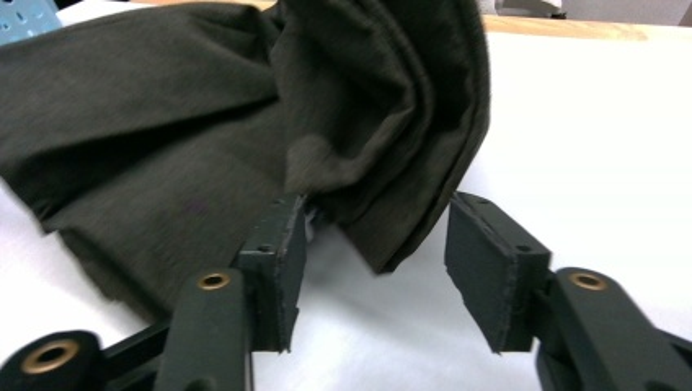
### Camera distance of the spot at pixel column 563, row 92? Give it in cm.
25.0 centimetres or so.

### depth of the spot at pixel column 554, row 80
Give it in cm.
Its depth is about 26.2 centimetres.

### Find the depth of the fabric at column 382, row 163. Give it in cm.
11.4 centimetres or so.

### Can you tell me whether the spot at pixel column 382, row 136 or the spot at pixel column 224, row 20 is closer to the camera?
That would be the spot at pixel column 382, row 136.

